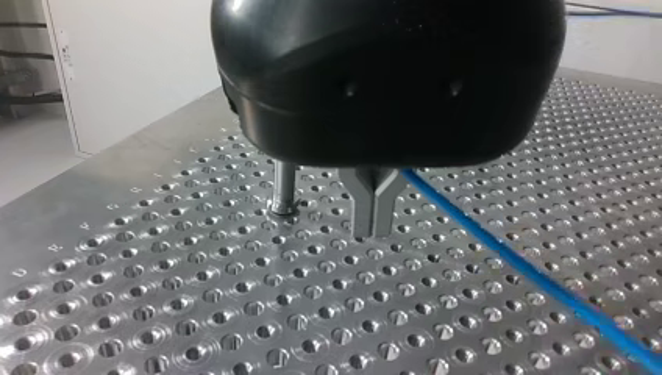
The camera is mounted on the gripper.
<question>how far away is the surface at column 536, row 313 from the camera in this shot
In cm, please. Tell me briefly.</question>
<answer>Somewhere near 22.2 cm.</answer>
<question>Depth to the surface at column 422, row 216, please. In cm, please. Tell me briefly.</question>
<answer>The depth is 28.3 cm.</answer>
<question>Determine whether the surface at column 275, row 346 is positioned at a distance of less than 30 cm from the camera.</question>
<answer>yes</answer>
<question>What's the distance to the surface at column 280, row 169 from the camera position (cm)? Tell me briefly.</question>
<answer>Depth: 25.6 cm.</answer>
